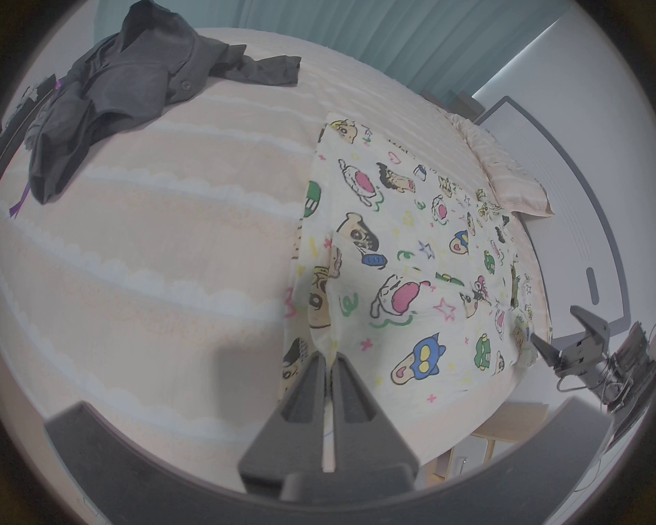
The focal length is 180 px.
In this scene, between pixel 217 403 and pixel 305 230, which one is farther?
pixel 305 230

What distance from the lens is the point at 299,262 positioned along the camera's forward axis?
0.381 feet

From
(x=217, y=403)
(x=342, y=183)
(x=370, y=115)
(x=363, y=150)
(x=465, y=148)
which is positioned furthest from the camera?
(x=465, y=148)

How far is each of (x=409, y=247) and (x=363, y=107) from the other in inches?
11.86

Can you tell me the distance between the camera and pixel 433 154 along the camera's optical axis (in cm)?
31.3

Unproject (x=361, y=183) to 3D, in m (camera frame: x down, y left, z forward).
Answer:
(-0.082, -0.036, 0.173)

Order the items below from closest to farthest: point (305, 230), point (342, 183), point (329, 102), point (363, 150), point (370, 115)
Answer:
point (305, 230), point (342, 183), point (363, 150), point (329, 102), point (370, 115)

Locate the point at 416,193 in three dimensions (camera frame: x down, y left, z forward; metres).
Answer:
(-0.093, -0.119, 0.213)

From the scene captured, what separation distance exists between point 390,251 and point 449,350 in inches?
4.07

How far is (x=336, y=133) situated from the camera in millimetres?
192

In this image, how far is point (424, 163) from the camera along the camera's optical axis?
270mm

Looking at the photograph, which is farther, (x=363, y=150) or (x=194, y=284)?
(x=363, y=150)

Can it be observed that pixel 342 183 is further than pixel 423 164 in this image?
No

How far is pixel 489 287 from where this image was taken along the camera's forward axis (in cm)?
22.1

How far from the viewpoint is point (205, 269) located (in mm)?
96

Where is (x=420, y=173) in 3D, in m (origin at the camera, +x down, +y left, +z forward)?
(-0.141, -0.147, 0.241)

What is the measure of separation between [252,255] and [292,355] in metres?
0.067

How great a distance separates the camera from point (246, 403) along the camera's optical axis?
0.258 feet

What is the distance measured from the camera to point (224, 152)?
0.128 metres

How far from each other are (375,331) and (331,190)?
0.120 m

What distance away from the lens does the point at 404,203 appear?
0.630ft

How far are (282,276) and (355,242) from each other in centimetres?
6.2

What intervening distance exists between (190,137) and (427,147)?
0.424 meters
